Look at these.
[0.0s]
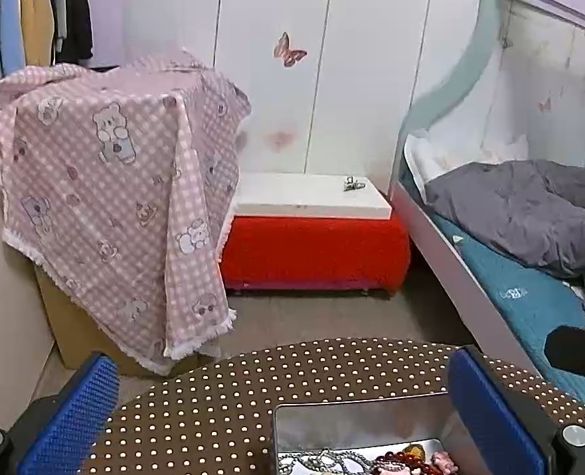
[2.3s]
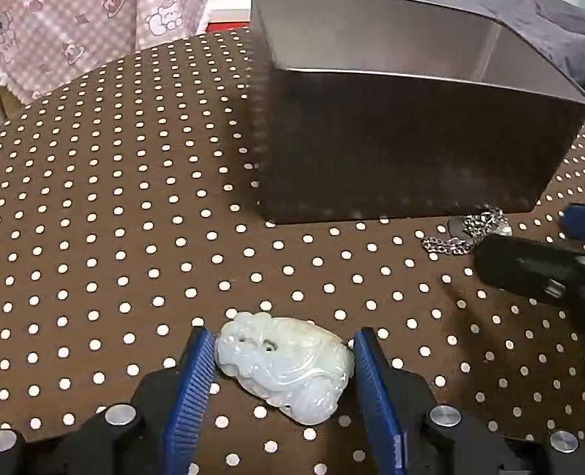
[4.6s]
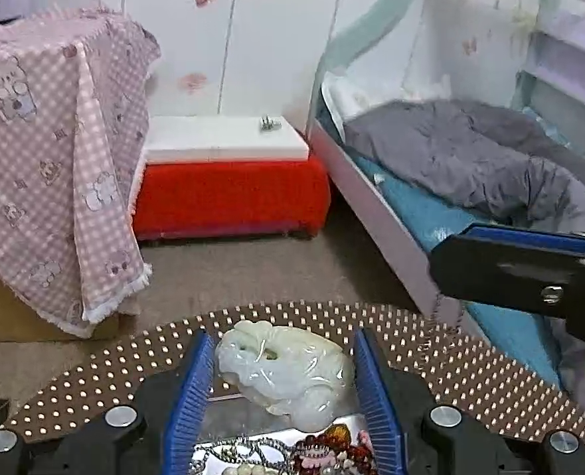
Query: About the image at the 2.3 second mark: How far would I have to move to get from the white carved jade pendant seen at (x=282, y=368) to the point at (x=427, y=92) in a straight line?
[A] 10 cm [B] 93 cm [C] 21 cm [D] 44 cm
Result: A
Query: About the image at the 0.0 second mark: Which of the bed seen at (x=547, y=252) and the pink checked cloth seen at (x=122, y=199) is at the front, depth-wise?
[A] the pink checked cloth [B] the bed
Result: A
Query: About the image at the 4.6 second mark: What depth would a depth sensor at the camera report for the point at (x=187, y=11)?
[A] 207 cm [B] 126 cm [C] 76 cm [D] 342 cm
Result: B
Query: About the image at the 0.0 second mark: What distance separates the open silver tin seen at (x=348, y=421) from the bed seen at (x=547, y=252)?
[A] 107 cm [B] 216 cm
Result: A
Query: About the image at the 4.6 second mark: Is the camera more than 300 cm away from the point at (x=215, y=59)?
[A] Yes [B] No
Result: B
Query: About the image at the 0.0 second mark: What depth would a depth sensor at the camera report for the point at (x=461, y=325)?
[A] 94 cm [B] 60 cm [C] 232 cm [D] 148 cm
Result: D
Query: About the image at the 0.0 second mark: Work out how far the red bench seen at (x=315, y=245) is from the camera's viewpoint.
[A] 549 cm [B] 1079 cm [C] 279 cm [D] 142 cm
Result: D
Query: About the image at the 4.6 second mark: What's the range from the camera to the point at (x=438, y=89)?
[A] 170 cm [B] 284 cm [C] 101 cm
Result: A
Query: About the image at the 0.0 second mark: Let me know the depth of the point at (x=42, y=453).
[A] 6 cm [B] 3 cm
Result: A
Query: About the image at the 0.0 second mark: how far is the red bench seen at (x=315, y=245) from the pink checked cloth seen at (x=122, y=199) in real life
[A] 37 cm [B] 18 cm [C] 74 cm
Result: C
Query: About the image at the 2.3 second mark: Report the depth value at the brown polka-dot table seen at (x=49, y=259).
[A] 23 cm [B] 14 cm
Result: B
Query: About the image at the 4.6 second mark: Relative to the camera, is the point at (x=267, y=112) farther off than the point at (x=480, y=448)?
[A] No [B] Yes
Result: B
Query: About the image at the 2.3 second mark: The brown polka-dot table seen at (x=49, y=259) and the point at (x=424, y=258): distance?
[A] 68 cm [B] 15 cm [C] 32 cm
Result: B
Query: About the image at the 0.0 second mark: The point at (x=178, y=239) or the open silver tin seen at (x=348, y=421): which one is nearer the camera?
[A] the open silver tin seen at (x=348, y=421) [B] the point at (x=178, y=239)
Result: A
